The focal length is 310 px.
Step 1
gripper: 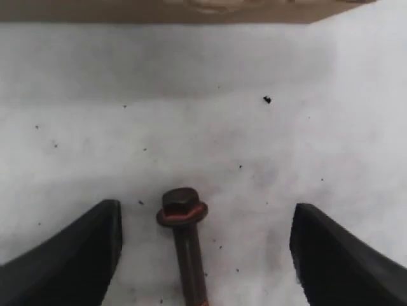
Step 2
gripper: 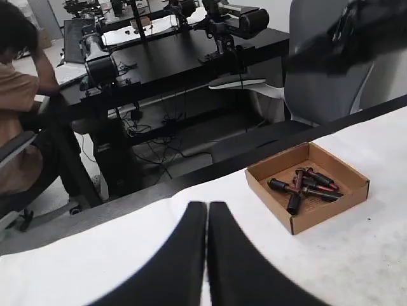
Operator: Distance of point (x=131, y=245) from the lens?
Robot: 0.557 m.
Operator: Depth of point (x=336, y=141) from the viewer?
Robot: 0.684 m.
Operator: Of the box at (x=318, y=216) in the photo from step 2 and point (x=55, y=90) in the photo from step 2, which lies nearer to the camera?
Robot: The box at (x=318, y=216) in the photo from step 2.
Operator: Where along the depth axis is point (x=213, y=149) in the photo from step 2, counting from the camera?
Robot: 1.331 m.
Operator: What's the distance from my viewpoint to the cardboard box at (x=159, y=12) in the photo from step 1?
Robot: 0.107 m.
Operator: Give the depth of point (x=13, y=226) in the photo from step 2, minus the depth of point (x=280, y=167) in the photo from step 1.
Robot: 1.459 m.
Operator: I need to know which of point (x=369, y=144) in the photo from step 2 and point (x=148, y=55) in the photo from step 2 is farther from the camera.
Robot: Point (x=148, y=55) in the photo from step 2.
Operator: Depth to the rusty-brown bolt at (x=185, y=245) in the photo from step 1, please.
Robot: 0.124 m.
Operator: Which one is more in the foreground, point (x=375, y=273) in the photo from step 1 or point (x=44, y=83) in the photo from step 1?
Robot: Point (x=375, y=273) in the photo from step 1.
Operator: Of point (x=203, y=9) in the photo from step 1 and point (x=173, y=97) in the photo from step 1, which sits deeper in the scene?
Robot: Point (x=173, y=97) in the photo from step 1.
